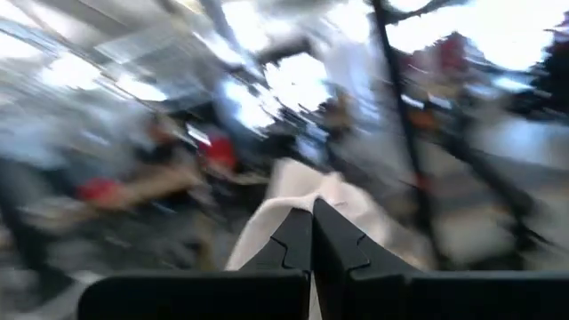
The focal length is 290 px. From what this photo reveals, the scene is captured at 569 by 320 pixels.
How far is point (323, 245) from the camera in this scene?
3.09 inches

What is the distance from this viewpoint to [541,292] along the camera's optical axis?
0.113 ft

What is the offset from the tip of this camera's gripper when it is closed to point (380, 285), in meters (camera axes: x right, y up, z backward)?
(0.005, -0.001, 0.063)

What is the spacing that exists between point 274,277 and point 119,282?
0.73 inches

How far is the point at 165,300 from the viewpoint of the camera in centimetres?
3.5

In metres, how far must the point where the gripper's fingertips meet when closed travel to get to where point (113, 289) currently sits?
0.08

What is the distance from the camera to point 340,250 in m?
0.07

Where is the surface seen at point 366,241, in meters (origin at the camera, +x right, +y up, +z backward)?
(0.019, -0.019, -0.070)

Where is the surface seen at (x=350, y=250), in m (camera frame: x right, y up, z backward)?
(0.015, -0.020, -0.066)

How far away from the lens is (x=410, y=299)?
3.6 cm

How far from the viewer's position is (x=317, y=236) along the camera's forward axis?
0.270 ft

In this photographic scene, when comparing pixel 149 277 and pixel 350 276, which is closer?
pixel 149 277

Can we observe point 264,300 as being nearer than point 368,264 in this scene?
Yes

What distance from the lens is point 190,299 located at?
0.114ft

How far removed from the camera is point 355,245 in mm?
68

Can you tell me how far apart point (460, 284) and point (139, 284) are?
3.8cm

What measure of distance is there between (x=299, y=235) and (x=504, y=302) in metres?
0.05

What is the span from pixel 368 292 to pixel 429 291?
0.057ft

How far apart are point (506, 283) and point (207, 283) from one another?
1.41 inches

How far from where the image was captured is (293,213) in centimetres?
8.9

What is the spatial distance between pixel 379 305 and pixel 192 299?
2.9 centimetres

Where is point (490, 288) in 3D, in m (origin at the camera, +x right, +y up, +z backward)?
(0.024, -0.015, -0.034)
